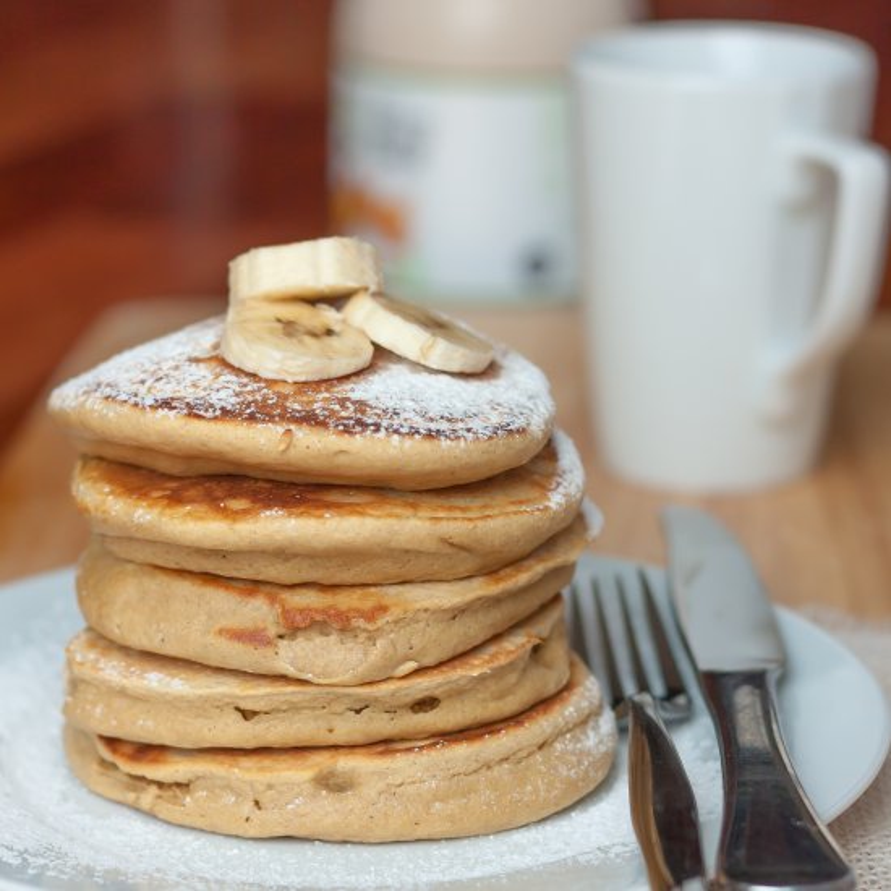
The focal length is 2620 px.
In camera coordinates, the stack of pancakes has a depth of 51 centimeters.
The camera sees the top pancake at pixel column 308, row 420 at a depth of 50 centimeters.
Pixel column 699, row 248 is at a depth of 77 centimeters.
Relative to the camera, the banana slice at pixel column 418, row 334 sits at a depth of 53 centimeters.
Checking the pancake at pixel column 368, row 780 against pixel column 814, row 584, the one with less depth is the pancake at pixel column 368, row 780.
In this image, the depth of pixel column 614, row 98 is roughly 76 centimeters.
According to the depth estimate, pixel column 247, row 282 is 55 centimeters from the camera.
